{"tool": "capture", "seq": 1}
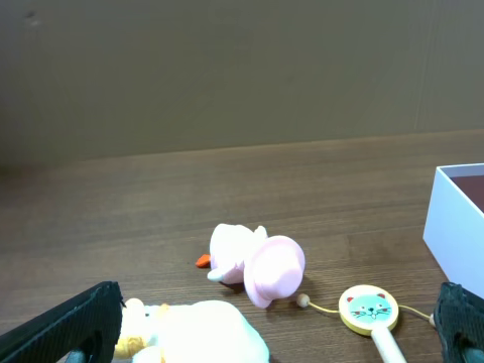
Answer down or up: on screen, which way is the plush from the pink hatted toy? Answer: down
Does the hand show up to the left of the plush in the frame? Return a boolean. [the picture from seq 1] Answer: false
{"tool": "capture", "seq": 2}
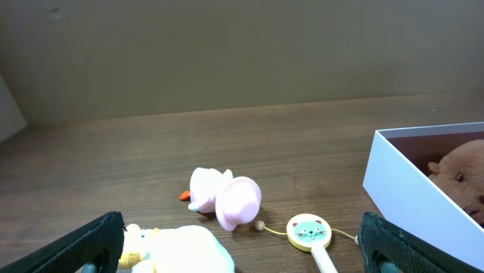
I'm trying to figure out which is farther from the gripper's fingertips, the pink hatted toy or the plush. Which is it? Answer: the plush
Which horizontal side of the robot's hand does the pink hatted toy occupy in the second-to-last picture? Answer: left
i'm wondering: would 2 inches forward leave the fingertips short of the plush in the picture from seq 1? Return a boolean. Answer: true
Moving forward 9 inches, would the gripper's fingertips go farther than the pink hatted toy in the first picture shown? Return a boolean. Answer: true
